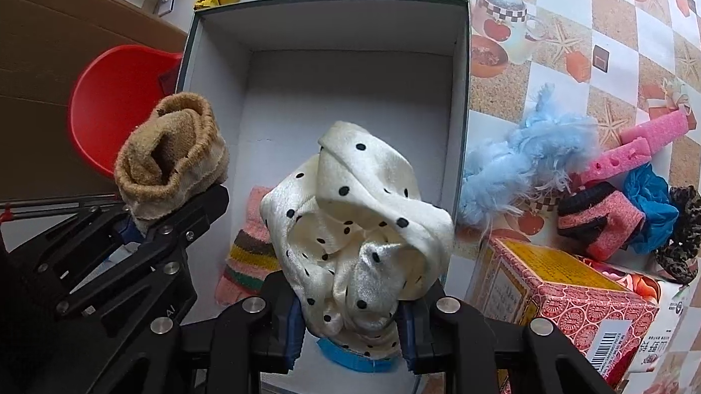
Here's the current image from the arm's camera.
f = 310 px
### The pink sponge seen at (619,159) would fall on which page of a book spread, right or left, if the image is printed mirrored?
left

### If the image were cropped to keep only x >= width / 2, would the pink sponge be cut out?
no

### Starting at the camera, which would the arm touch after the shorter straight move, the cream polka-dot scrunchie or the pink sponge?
the cream polka-dot scrunchie

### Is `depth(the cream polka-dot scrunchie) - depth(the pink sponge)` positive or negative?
negative

